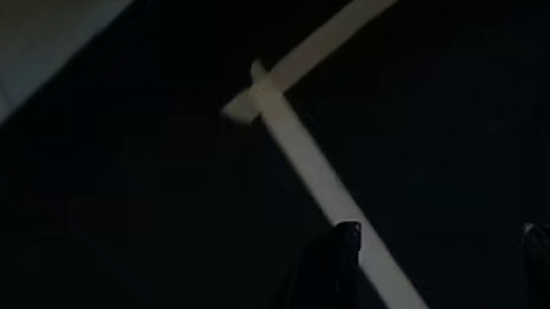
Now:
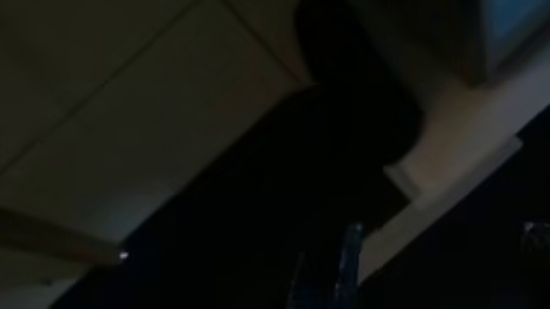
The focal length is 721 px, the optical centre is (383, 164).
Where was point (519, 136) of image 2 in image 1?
out of view
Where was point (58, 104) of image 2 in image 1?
out of view
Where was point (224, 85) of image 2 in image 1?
out of view
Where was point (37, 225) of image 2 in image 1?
out of view
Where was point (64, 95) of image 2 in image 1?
out of view
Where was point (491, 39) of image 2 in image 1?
out of view
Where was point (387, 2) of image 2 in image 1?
out of view
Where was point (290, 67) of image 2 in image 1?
out of view
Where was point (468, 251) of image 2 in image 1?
out of view
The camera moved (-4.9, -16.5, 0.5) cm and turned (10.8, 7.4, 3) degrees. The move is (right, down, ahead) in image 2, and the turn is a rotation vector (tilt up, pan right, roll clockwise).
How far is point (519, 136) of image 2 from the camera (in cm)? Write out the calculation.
In image 1: out of view, so can't triangulate
Depth by eye ≈ 76.6 cm
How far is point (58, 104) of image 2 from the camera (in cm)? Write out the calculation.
In image 1: out of view, so can't triangulate
Depth by eye ≈ 89.5 cm
